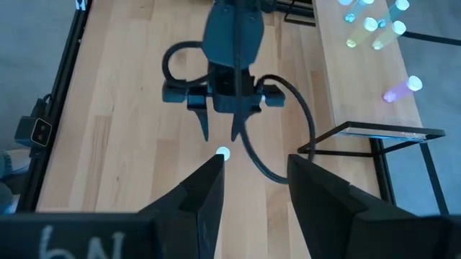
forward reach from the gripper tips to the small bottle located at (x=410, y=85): 306 millimeters.
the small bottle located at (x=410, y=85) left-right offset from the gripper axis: 309 millimeters right.
